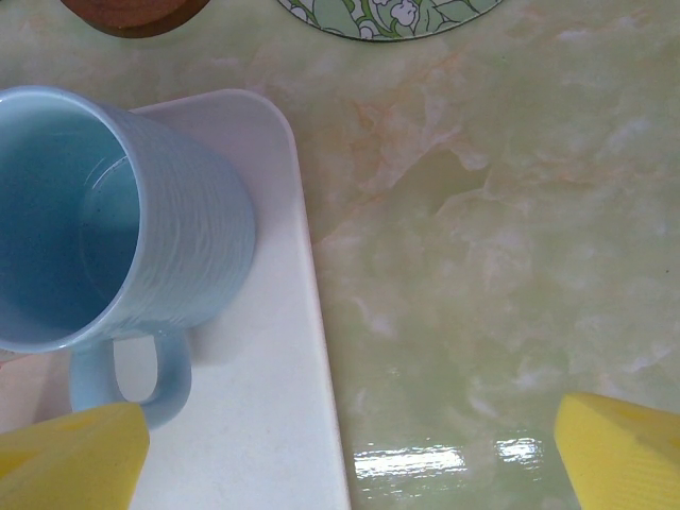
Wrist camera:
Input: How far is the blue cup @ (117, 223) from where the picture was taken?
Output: 21.9 cm
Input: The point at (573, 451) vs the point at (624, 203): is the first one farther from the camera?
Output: No
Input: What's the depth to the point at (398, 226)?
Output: 20.9 cm
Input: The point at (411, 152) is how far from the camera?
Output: 20.9 cm
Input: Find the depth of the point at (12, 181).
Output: 17.2 cm
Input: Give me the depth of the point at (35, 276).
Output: 18.2 cm
